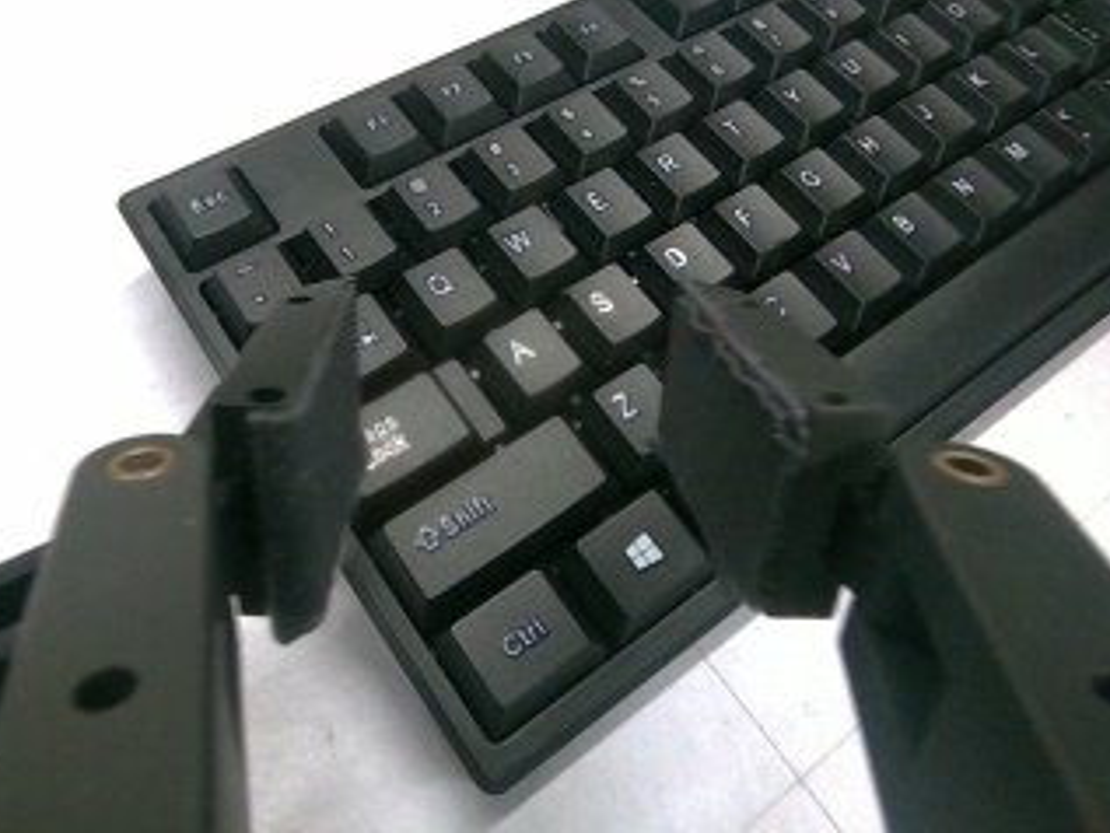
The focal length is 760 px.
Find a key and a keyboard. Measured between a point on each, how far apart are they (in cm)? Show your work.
Key: at (516, 649), depth: about 11.4 cm
Keyboard: at (901, 159), depth: about 16.0 cm
Offset across the image: about 12.3 cm
Depth offset = 16.0 - 11.4 = 4.6 cm
Total distance = sqrt(offset across the image^2 + depth offset^2) = sqrt(12.3^2 + 4.6^2) = 13.1 cm
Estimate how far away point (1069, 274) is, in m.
0.153
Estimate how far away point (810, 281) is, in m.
0.149
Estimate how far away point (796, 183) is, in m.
0.155
